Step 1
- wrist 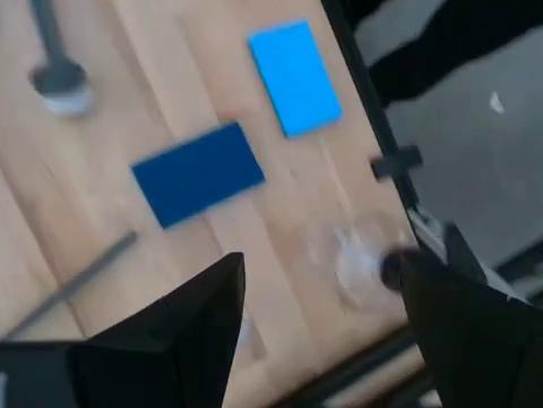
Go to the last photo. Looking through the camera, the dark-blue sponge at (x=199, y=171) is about 13 in away.
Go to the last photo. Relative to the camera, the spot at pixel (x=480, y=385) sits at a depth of 3 in.
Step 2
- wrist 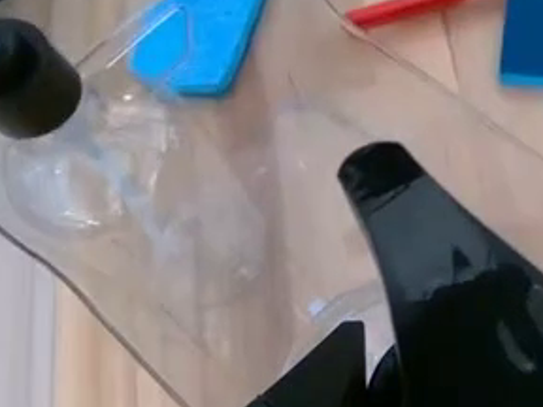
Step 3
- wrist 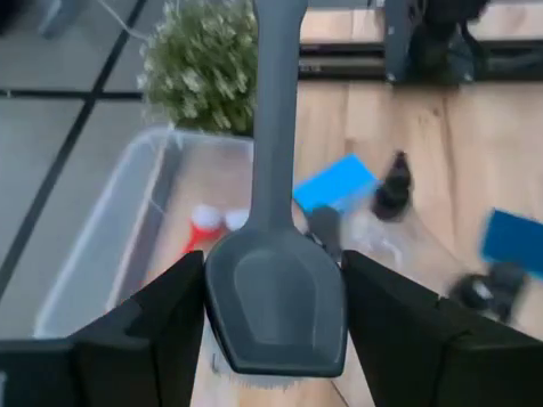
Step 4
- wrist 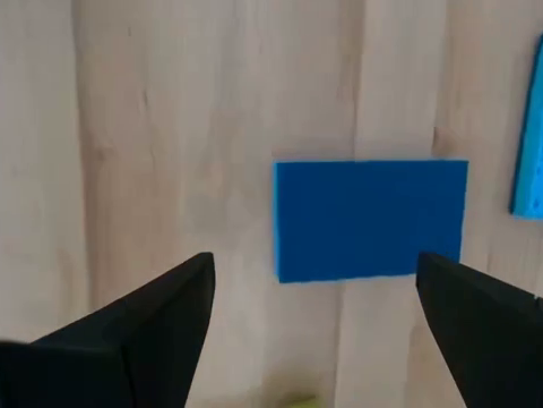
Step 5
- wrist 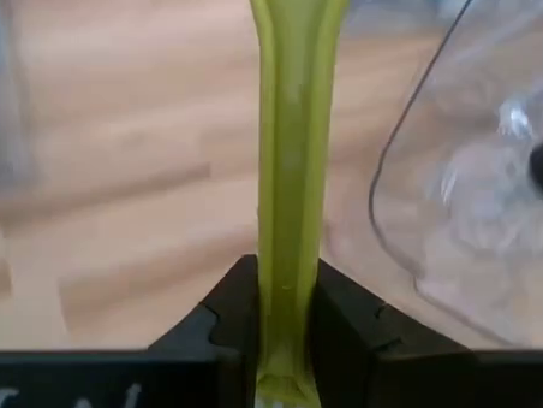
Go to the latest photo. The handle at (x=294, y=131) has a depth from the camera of 3 in.
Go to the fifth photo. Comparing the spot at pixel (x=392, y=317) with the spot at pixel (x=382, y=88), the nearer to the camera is the spot at pixel (x=392, y=317).
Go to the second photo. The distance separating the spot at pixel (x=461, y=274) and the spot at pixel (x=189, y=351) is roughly 11 in.
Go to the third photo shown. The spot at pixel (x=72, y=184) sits 65 in from the camera.
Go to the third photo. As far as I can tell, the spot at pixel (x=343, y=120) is 23 in from the camera.
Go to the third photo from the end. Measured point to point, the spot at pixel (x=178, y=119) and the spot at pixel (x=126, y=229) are 6 in apart.
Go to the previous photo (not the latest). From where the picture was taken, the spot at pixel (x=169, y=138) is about 7 in away.
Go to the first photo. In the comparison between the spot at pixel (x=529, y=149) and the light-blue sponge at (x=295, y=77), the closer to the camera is the light-blue sponge at (x=295, y=77).
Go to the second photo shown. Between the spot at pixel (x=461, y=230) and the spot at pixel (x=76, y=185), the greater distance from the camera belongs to the spot at pixel (x=76, y=185).
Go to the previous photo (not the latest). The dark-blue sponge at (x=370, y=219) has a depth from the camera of 8 in.
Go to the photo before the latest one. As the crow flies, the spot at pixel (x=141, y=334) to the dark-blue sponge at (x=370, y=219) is 6 in.
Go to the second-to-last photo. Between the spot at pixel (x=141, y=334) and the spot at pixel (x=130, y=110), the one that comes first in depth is the spot at pixel (x=141, y=334).
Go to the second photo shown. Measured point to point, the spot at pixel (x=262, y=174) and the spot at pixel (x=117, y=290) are 4 in apart.
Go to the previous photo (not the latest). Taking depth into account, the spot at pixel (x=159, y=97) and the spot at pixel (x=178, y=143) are 1 in apart.
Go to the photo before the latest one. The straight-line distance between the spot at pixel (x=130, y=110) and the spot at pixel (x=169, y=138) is 1 in.
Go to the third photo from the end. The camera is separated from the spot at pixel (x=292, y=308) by 4 in.
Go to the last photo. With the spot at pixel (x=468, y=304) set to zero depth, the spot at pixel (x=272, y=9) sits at -10 in.
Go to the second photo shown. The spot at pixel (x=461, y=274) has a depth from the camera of 3 in.
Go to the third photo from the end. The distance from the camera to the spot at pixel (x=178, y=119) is 17 in.
